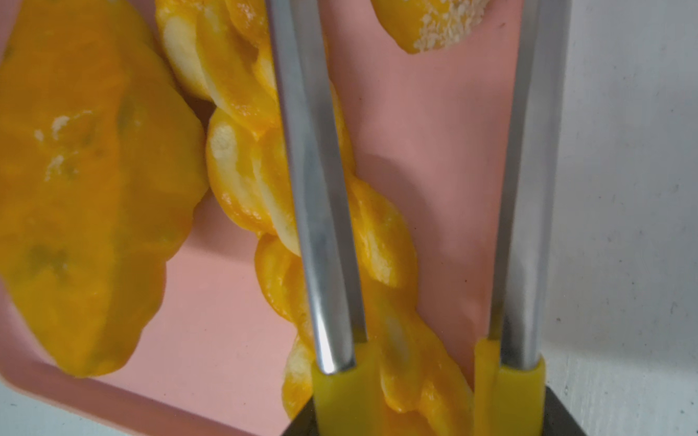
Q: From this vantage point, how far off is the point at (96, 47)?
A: 13.6 cm.
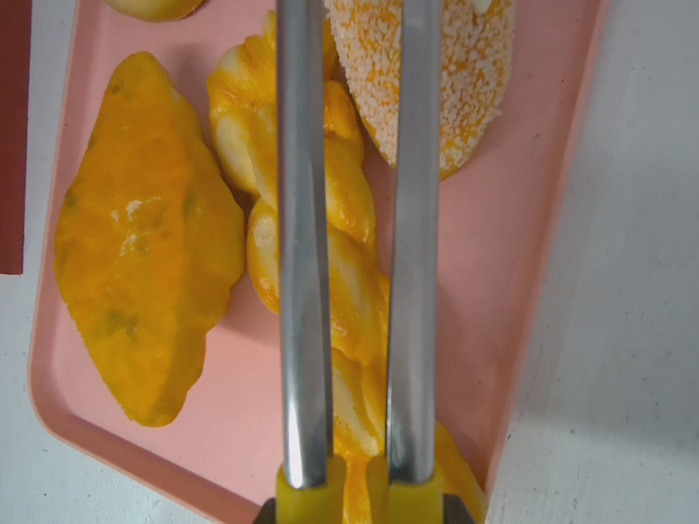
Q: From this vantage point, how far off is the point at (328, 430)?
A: 7.1 cm.
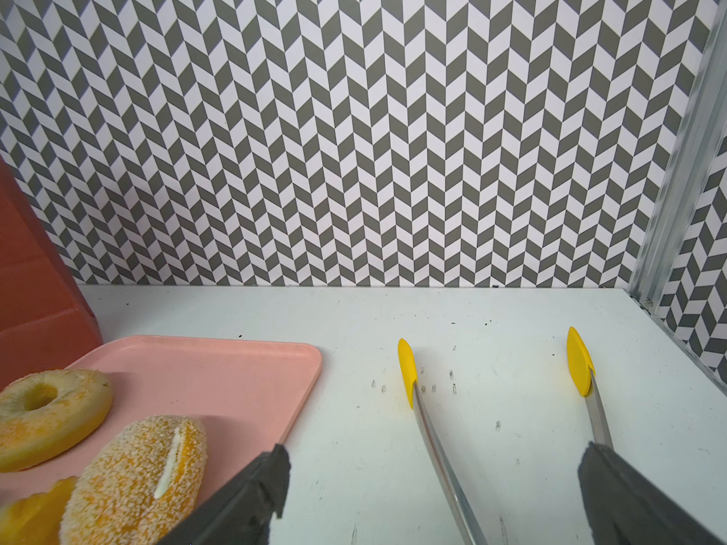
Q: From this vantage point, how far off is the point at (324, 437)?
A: 26.5 cm.
